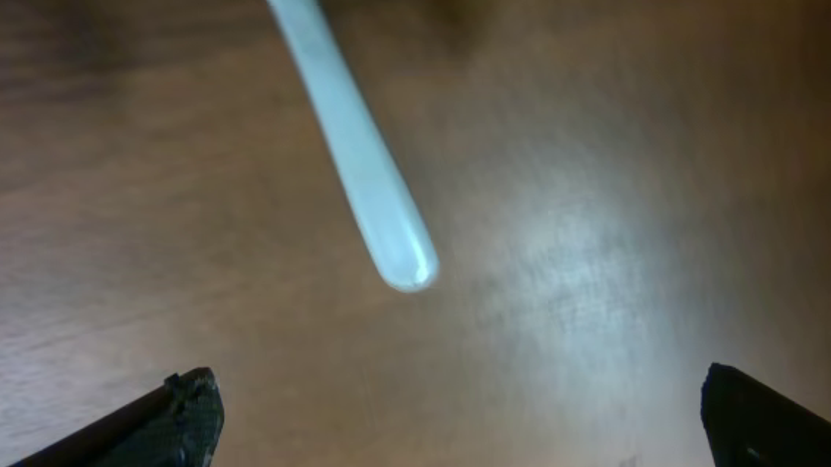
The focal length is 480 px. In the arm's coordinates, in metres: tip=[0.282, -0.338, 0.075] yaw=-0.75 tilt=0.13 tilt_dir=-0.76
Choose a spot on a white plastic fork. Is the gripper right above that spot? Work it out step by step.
White plastic fork: at (397, 239)
Going straight down, the gripper lands at: (423, 231)
Error right in the picture ~ -0.009 m
Error up in the picture ~ -0.003 m
Picture right, in the arm's axes = (cos(yaw), sin(yaw)) = (cos(-0.75), sin(-0.75)) = (0.732, -0.682)
Picture up, in the arm's axes = (-sin(yaw), cos(yaw)) = (0.682, 0.732)
Move = error right * picture right + error up * picture up = -0.009 * (0.732, -0.682) + (-0.003) * (0.682, 0.732) = (-0.009, 0.004) m
Target = tip + move = (0.282, -0.338) + (-0.009, 0.004) = (0.273, -0.334) m
Length of the move = sqrt((-0.009)**2 + 0.004**2) = 0.010 m
Lined up (within 0.02 m)? 0.010 < 0.02, so yes
